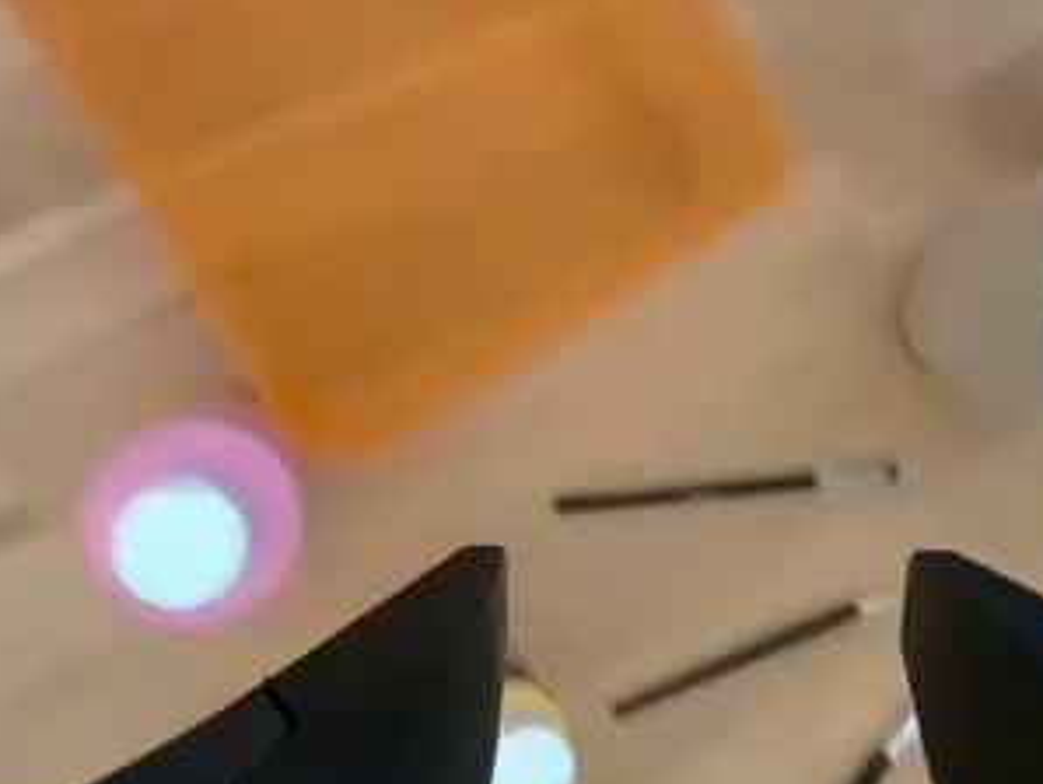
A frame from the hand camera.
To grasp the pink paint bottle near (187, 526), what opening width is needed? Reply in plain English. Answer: Probably around 49mm.
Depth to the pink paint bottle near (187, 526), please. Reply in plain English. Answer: The pink paint bottle near (187, 526) sits about 237mm away.
